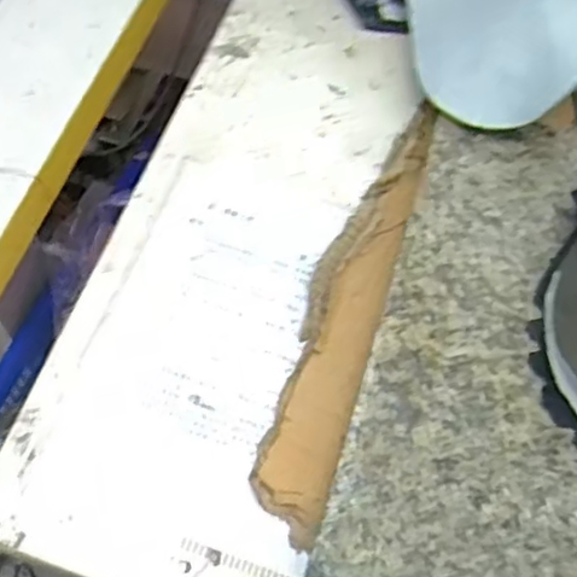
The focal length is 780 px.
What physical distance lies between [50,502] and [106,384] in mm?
66

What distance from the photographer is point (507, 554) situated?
0.365 meters

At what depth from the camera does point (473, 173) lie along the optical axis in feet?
1.526

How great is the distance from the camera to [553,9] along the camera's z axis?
456mm

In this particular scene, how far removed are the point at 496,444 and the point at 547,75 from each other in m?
0.212

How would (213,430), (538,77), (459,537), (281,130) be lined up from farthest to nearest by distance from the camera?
(281,130), (538,77), (213,430), (459,537)

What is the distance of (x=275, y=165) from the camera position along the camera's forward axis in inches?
19.30

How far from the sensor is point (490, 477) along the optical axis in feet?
1.251

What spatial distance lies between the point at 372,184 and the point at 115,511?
0.800ft

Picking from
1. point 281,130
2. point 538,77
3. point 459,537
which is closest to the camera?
point 459,537

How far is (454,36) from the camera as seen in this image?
0.494 m

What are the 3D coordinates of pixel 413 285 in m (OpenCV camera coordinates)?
(0.068, -0.002, 0.427)

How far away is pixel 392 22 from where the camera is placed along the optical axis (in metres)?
0.536

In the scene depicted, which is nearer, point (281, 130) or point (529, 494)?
point (529, 494)

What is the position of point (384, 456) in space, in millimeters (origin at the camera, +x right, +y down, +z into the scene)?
(47, 82, 380)

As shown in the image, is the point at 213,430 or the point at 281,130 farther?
the point at 281,130

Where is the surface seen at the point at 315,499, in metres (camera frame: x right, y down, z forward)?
(0.013, 0.104, 0.387)

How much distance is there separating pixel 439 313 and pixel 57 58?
30.4 centimetres

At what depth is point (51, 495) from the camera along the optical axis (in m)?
0.387

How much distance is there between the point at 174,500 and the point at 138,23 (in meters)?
0.343

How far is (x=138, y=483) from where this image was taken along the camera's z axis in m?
0.394

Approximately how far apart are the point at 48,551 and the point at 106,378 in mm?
90

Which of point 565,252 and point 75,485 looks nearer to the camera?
point 75,485
